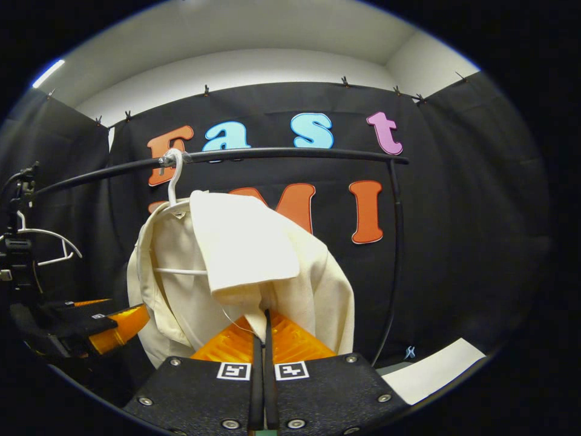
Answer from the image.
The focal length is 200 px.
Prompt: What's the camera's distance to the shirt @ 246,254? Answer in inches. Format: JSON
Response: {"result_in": 5.0}

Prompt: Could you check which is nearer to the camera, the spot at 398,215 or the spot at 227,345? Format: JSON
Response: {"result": "spot at 227,345"}

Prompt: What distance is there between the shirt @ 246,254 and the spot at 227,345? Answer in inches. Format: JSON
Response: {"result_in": 2.8}

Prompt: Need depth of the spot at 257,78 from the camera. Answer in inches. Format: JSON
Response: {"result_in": 35.7}

